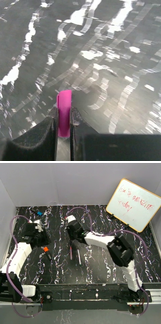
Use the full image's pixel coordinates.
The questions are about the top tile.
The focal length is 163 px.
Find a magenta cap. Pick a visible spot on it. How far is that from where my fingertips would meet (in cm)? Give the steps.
Where the fingertips would meet: pixel (64, 110), depth ≈ 14.9 cm
Magenta cap: pixel (65, 101), depth ≈ 14.7 cm
Forward = object depth - fingertip depth = 14.7 - 14.9 = -0.2 cm
Right of the fingertips ≈ 0.1 cm
Down from the fingertips ≈ -0.8 cm
Distance = √(forward² + right² + down²) = √((-0.2)² + 0.1² + (-0.8)²) = 0.8 cm
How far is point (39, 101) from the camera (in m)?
0.200
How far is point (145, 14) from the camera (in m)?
0.196
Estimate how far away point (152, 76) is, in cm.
19.3
